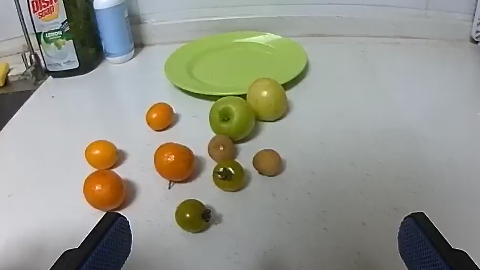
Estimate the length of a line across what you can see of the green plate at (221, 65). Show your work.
Real size ≈ 22.3 cm
Edges: (164, 68), (306, 57)
Size in pixels = sqrt((306 - 164)^2 + (68 - 57)^2) = 142 px
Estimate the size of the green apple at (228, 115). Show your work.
Real size ≈ 5.1 cm
Edges: (211, 108), (253, 126)
Size in pixels = sqrt((253 - 211)^2 + (126 - 108)^2) = 46 px
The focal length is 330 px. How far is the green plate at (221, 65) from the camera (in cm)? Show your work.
Depth = focal length * real size / size in pixels = 330 * 22.3 / 142 = 51.8 cm
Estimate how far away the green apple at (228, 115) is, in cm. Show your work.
Depth = focal length * real size / size in pixels = 330 * 5.1 / 46 = 36.6 cm
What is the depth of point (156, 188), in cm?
31.1
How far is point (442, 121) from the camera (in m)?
0.389
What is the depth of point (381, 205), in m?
0.286
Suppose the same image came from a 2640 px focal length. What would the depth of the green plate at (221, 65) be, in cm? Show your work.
Depth = focal length * real size / size in pixels = 2640 * 22.3 / 142 = 414.6 cm
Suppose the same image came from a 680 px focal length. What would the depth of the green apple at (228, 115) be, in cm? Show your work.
Depth = focal length * real size / size in pixels = 680 * 5.1 / 46 = 75.4 cm
